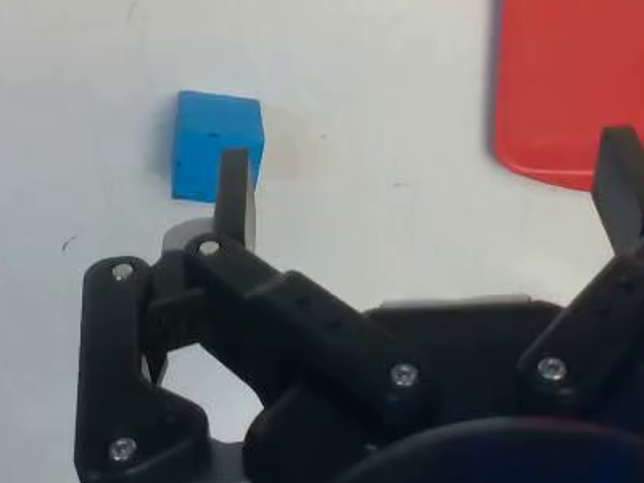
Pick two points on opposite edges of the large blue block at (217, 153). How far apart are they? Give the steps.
Physical span ≈ 6.5 cm
Opposite edges: (212, 201), (224, 95)
Apparent span = √((224 - 212)² + (201 - 95)²) = 107 px
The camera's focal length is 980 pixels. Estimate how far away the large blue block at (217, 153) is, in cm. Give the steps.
Depth = focal length · physical span / apparent span = 980 · 6.5 / 107 = 59.5 cm
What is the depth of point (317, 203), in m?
0.658
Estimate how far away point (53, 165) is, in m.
0.626
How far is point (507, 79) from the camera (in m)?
0.603
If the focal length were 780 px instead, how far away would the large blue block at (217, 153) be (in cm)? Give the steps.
Depth = focal length · physical span / apparent span = 780 · 6.5 / 107 = 47.4 cm
